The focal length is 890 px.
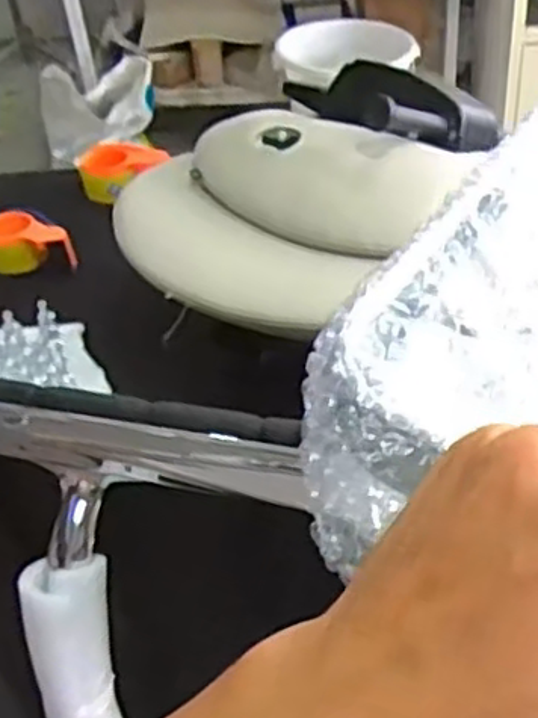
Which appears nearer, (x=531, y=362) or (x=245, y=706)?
(x=245, y=706)

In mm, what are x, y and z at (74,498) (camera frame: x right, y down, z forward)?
(-88, 64, 420)

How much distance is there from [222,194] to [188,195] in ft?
0.140

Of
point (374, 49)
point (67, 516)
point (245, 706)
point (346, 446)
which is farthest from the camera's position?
point (374, 49)

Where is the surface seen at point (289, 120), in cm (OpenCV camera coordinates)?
(3.1, -29.2, 119.9)

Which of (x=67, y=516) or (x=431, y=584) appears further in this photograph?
(x=67, y=516)

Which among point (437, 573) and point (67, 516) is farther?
point (67, 516)

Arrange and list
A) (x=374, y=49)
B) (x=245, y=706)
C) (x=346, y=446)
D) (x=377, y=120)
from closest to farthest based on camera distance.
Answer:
(x=245, y=706), (x=346, y=446), (x=377, y=120), (x=374, y=49)

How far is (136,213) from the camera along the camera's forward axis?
1144mm

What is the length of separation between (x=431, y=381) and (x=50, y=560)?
214 mm

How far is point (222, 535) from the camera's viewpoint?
46.6cm

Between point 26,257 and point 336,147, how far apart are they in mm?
534

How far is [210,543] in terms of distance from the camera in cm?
46.1

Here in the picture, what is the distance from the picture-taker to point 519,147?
0.423m

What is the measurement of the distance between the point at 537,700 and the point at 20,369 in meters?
1.070

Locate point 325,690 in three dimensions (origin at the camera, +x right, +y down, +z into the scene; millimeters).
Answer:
(13, 82, 213)

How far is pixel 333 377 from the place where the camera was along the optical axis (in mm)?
308

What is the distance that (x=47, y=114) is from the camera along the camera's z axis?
2.812m

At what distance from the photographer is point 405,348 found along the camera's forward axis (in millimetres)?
315

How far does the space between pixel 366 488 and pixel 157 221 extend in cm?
88.4

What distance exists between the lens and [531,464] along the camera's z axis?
0.197 metres

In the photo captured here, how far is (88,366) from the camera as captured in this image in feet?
4.044

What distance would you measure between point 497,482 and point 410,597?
3.6cm
